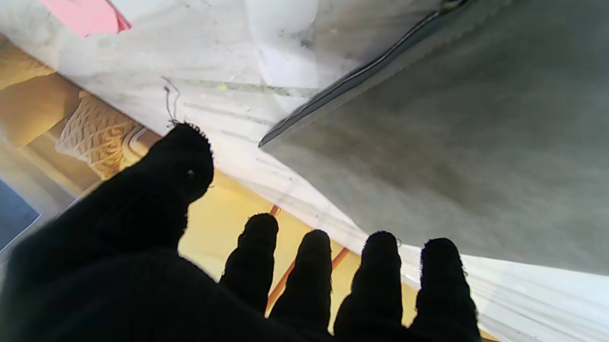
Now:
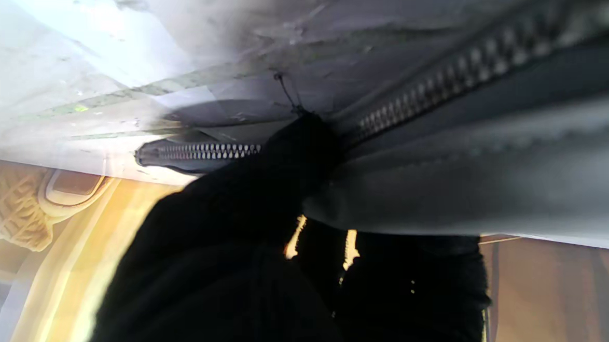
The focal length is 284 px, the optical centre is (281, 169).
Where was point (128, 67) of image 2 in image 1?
[277, 73]
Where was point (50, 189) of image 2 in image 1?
[134, 139]
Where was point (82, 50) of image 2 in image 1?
[260, 56]
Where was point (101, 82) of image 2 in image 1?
[253, 76]
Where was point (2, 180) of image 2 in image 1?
[104, 118]
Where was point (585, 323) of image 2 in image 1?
out of view
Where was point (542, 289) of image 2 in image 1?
out of view
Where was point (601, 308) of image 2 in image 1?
out of view
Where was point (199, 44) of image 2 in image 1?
[328, 76]
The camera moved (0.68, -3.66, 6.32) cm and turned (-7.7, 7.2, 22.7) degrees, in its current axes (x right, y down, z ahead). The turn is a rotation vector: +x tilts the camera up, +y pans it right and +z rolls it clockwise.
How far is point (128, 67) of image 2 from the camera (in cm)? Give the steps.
Match in image 1: (277, 73)
Lens distortion: small
Without the rotation = (277, 73) rotated by (7.7, -7.2, -22.7) degrees = (193, 44)
Disparity in x = 193 - 128 = 65 px
Pixels from centre = 193 - 281 = -88 px
Depth = (focal length · move right - pixels from centre · move ahead) / disparity = (284 · 0.68 - (-88) · 6.32) / 65 = (193.12 - (-556.16)) / 65 = 749.28 / 65 = 11.5 cm
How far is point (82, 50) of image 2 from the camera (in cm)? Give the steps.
Match in image 1: (260, 56)
Lens distortion: small
Without the rotation = (260, 56) rotated by (7.7, -7.2, -22.7) degrees = (168, 32)
Disparity in x = 168 - 82 = 86 px
Pixels from centre = 168 - 281 = -113 px
Depth = (focal length · move right - pixels from centre · move ahead) / disparity = (284 · 0.68 - (-113) · 6.32) / 86 = (193.12 - (-714.16)) / 86 = 907.28 / 86 = 10.5 cm
